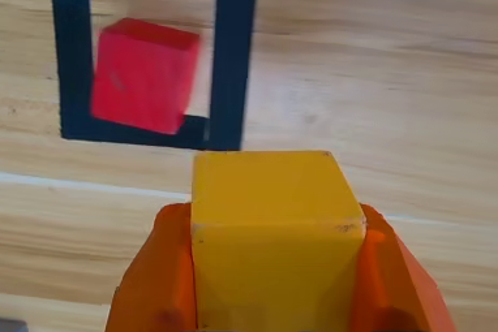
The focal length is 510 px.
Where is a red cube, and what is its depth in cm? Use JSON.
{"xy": [144, 76], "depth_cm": 22.5}
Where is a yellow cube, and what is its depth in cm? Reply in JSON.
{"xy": [273, 241], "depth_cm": 11.9}
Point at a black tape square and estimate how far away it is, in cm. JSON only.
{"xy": [69, 38], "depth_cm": 26.1}
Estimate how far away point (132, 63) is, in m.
0.22
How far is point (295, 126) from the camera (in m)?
0.28
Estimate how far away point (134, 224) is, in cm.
31.0
